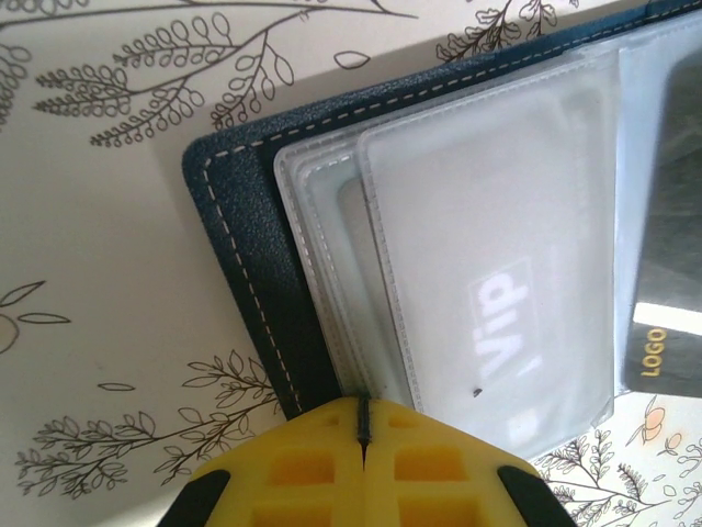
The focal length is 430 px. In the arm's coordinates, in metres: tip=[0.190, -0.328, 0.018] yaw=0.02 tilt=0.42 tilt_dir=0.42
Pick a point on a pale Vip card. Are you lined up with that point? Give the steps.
Pale Vip card: at (499, 313)
Spot straight below the gripper: (354, 408)
Offset right in the image ≈ 0.029 m
Offset up in the image ≈ 0.022 m
Image right, in the arm's axes = (cos(yaw), sin(yaw)) = (cos(0.02), sin(0.02)) = (1.000, 0.020)
Image up, in the arm's axes = (-sin(yaw), cos(yaw)) = (-0.020, 1.000)
Move = offset right * image right + offset up * image up = 0.029 * (1.000, 0.020) + 0.022 * (-0.020, 1.000) = (0.029, 0.023) m
New position = tip + move = (0.190, -0.328) + (0.029, 0.023) = (0.219, -0.305) m
Length of the move = sqrt(0.029^2 + 0.023^2) = 0.037 m
Lined up (within 0.02 m)? 0.037 >= 0.02, so no
